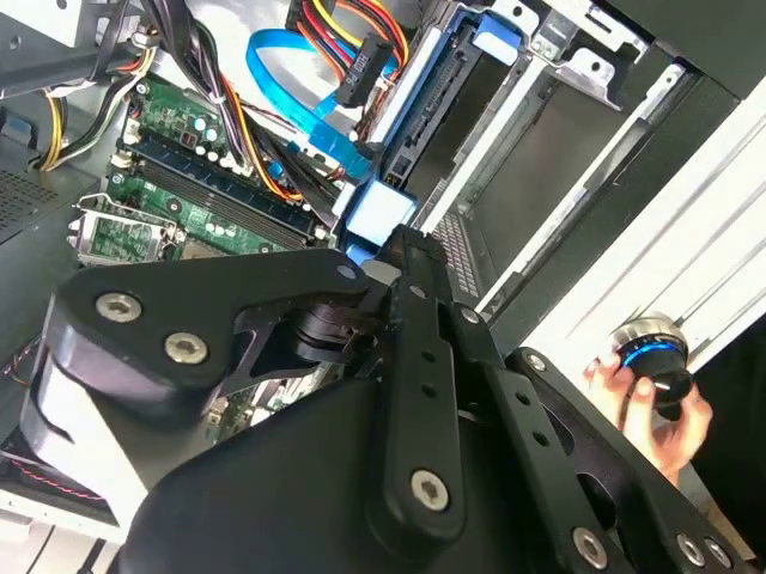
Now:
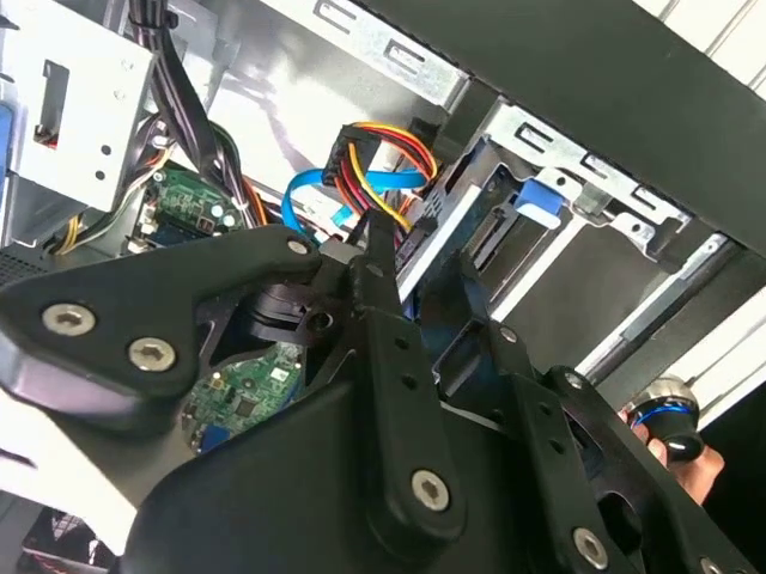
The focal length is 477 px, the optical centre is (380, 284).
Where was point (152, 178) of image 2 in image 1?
[135, 89]
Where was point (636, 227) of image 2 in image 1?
[595, 66]
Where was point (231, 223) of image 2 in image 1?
[214, 136]
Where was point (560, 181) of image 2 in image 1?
[517, 10]
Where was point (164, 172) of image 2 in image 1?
[147, 84]
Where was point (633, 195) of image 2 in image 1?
[588, 16]
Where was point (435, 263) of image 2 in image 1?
[399, 119]
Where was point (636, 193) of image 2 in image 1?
[590, 13]
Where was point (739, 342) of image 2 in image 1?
[727, 278]
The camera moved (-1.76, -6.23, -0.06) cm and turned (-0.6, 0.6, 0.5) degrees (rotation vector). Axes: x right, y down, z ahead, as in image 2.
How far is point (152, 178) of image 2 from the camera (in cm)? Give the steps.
Match in image 1: (135, 89)
Lens distortion: small
Corrected for the turn = (135, 89) rotated by (0.6, -0.6, -0.5) degrees = (126, 84)
Disparity in y = 84 - 178 = -94 px
Pixels from centre = 84 - 284 = -200 px
Depth = (focal length * move down - pixels from centre * move ahead) / disparity = (477 * (-6.23) - (-200) * (-0.06)) / (-94) = (-2971.71 - 12) / (-94) = -2983.71 / (-94) = 31.7 cm
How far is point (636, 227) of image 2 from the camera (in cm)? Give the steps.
Match in image 1: (595, 66)
Lens distortion: small
Corrected for the turn = (595, 66) rotated by (0.6, -0.6, -0.5) degrees = (588, 59)
Disparity in y = 59 - 227 = -168 px
Pixels from centre = 59 - 284 = -225 px
Depth = (focal length * move down - pixels from centre * move ahead) / disparity = (477 * (-6.23) - (-225) * (-0.06)) / (-168) = (-2971.71 - 13.5) / (-168) = -2985.21 / (-168) = 17.8 cm
